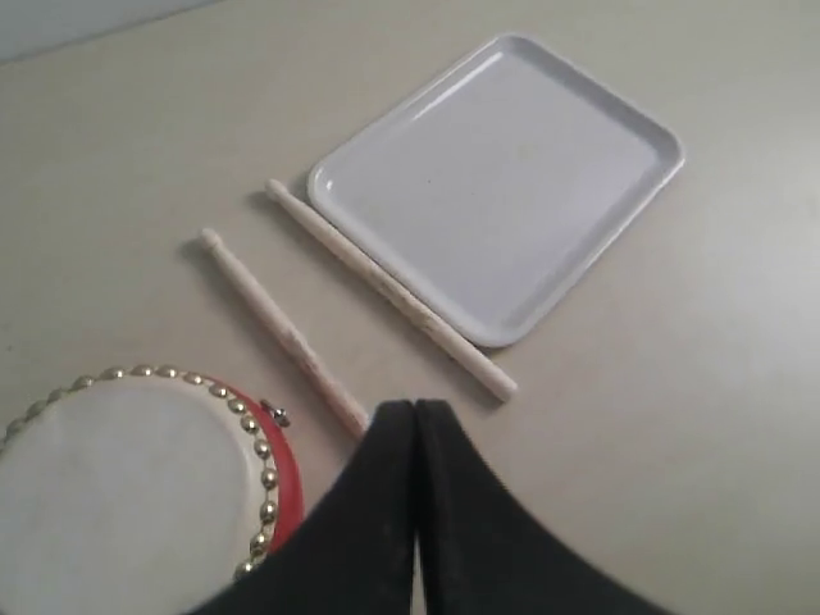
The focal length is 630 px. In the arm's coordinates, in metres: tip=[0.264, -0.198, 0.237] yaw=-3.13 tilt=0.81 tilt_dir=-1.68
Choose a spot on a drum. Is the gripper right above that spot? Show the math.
Drum: at (149, 481)
Going straight down, the gripper lands at: (350, 537)
Offset right in the picture ≈ -0.087 m
Offset up in the picture ≈ 0.014 m
Picture right, in the arm's axes = (cos(yaw), sin(yaw)) = (cos(-3.13), sin(-3.13)) = (-1.000, -0.012)
Picture up, in the arm's axes = (-sin(yaw), cos(yaw)) = (0.012, -1.000)
Move = offset right × picture right + offset up × picture up = -0.087 × (-1.000, -0.012) + 0.014 × (0.012, -1.000) = (0.087, -0.013) m
Target = tip + move = (0.264, -0.198) + (0.087, -0.013) = (0.351, -0.211) m
Length of the move = √(0.087² + (-0.013)²) = 0.088 m
Lined up (within 0.02 m)? 0.088 ≥ 0.02, so no
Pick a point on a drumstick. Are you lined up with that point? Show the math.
Drumstick: at (423, 317)
Going straight down, the gripper lands at: (350, 537)
Offset right in the picture ≈ 0.042 m
Offset up in the picture ≈ 0.134 m
Picture right, in the arm's axes = (cos(yaw), sin(yaw)) = (cos(-3.13), sin(-3.13)) = (-1.000, -0.012)
Picture up, in the arm's axes = (-sin(yaw), cos(yaw)) = (0.012, -1.000)
Move = offset right × picture right + offset up × picture up = 0.042 × (-1.000, -0.012) + 0.134 × (0.012, -1.000) = (-0.040, -0.135) m
Target = tip + move = (0.264, -0.198) + (-0.040, -0.135) = (0.224, -0.333) m
Length of the move = √((-0.040)² + (-0.135)²) = 0.141 m
Lined up (within 0.02 m)? 0.141 ≥ 0.02, so no
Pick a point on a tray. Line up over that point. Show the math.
Tray: at (496, 182)
Going straight down, the gripper lands at: (350, 537)
Offset right in the picture ≈ 0.100 m
Offset up in the picture ≈ 0.253 m
Picture right, in the arm's axes = (cos(yaw), sin(yaw)) = (cos(-3.13), sin(-3.13)) = (-1.000, -0.012)
Picture up, in the arm's axes = (-sin(yaw), cos(yaw)) = (0.012, -1.000)
Move = offset right × picture right + offset up × picture up = 0.100 × (-1.000, -0.012) + 0.253 × (0.012, -1.000) = (-0.097, -0.254) m
Target = tip + move = (0.264, -0.198) + (-0.097, -0.254) = (0.167, -0.452) m
Length of the move = √((-0.097)² + (-0.254)²) = 0.272 m
Lined up before moving (within 0.02 m)? 0.272 ≥ 0.02, so no
